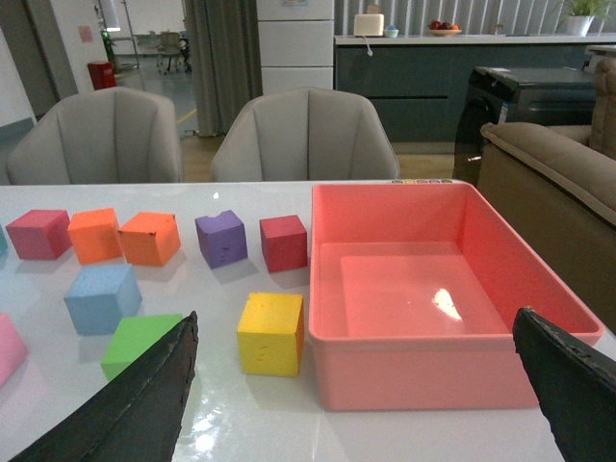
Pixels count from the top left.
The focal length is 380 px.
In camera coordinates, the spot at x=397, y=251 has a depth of 611 millimetres.
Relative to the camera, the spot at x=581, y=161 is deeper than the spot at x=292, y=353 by 737 millimetres.
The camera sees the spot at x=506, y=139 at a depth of 1506 millimetres.
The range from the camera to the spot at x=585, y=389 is 76 millimetres.
